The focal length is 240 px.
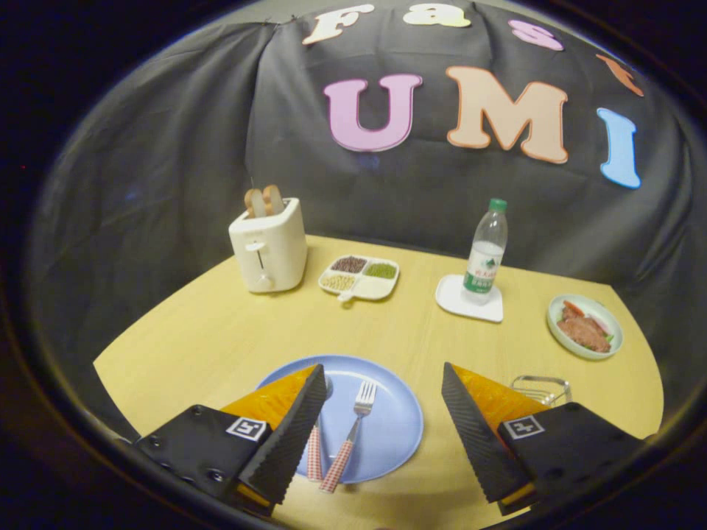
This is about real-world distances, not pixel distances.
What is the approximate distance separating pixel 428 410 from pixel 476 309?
265 millimetres

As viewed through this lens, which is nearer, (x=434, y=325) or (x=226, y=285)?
(x=434, y=325)

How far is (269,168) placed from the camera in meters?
0.81

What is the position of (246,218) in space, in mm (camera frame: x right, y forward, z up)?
(-245, 500, 121)

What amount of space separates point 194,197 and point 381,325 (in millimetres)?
800

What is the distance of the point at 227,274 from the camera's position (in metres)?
0.59

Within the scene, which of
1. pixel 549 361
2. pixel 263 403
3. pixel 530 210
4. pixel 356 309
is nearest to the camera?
pixel 263 403

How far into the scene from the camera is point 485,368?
0.965ft

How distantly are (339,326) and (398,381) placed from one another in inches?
6.58

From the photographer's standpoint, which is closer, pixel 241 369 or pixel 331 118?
pixel 241 369

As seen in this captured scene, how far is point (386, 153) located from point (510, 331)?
2.005 feet

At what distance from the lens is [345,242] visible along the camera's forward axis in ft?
2.50

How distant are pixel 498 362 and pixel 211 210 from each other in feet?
3.26

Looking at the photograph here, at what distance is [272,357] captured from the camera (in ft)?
1.11

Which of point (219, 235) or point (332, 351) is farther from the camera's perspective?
point (219, 235)

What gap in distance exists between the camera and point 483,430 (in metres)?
0.06

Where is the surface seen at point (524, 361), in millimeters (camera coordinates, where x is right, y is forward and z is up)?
(273, 290, -181)

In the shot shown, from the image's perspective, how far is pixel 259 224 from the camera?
1.448ft

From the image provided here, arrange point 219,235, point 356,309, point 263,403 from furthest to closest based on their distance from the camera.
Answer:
point 219,235
point 356,309
point 263,403

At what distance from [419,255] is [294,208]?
1.220 ft

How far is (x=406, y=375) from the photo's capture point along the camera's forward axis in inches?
11.88

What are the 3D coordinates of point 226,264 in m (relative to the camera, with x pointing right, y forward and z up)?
(-0.378, 0.645, 0.005)

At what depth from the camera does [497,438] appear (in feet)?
0.17
